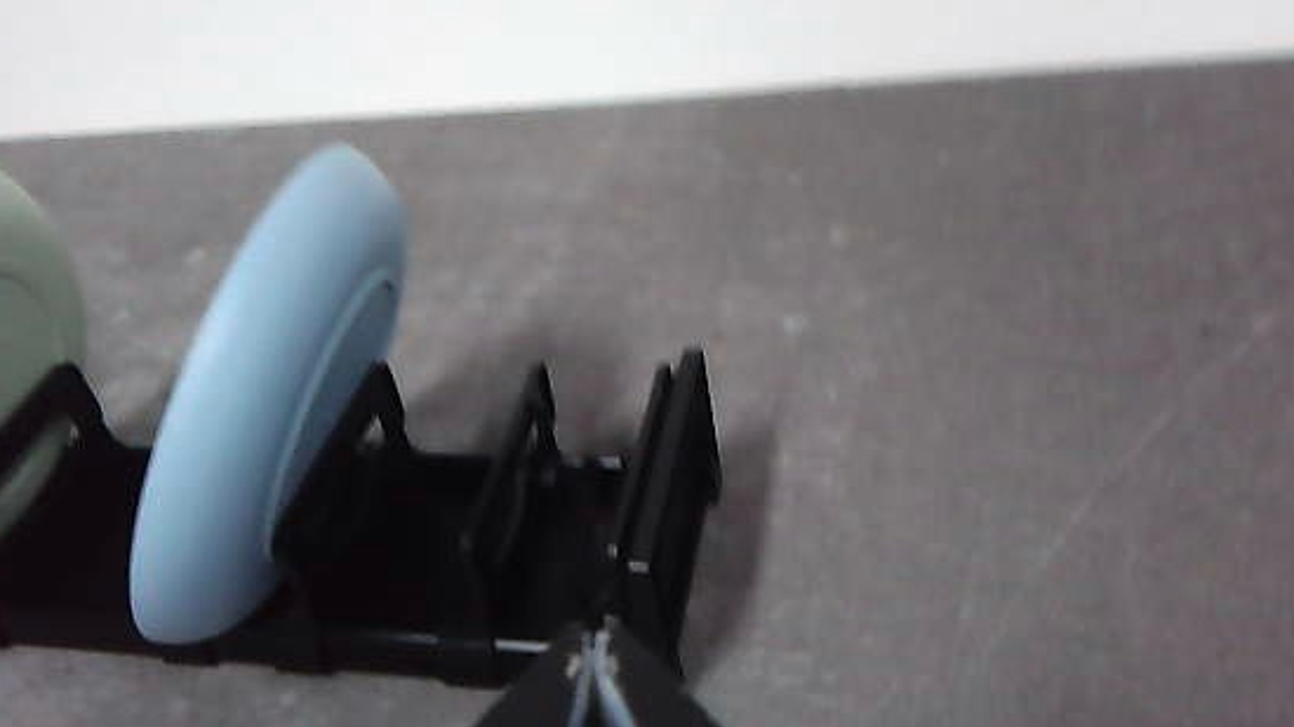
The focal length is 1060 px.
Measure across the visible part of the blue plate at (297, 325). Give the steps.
Real size ≈ 18.1 cm
Opposite edges: (151, 639), (373, 167)
Size in pixels = sqrt((373 - 151)^2 + (639 - 167)^2) = 522 px
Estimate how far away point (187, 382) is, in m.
0.310
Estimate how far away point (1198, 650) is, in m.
0.370
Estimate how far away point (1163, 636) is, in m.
0.376
